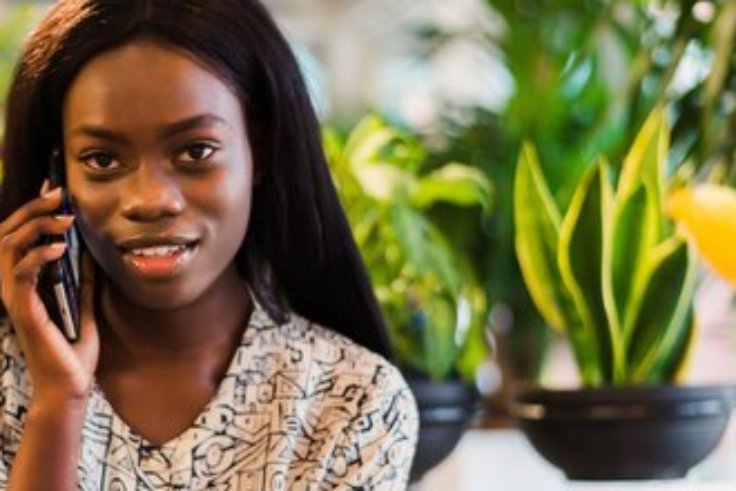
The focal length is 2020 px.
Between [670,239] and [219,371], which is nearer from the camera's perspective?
[219,371]

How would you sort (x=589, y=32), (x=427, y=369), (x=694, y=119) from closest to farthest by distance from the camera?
(x=427, y=369), (x=694, y=119), (x=589, y=32)

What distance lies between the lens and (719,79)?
122 inches

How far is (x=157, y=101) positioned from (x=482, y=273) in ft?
8.44

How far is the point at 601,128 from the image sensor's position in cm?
432

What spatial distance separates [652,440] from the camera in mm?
2566

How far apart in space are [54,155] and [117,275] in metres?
0.13

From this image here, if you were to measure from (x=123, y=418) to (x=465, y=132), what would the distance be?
288 centimetres

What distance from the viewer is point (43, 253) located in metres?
1.73

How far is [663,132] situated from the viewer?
107 inches

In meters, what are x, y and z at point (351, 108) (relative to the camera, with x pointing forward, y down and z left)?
(6.70, -0.45, 0.06)

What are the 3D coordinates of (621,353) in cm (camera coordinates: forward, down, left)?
(271, 14, -34)

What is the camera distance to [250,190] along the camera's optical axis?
1.90 metres

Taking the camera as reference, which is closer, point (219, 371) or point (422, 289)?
point (219, 371)

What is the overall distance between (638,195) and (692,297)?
181mm

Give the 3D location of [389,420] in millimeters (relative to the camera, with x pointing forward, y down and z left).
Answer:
(1864, 161, -20)

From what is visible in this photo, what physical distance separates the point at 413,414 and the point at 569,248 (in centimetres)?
87

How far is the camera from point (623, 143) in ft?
12.1

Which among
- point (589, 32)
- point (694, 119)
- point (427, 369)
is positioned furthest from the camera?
point (589, 32)

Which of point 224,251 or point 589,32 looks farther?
point 589,32

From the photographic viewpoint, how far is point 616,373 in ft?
8.93

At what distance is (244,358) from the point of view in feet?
6.14

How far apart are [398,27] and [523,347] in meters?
2.77
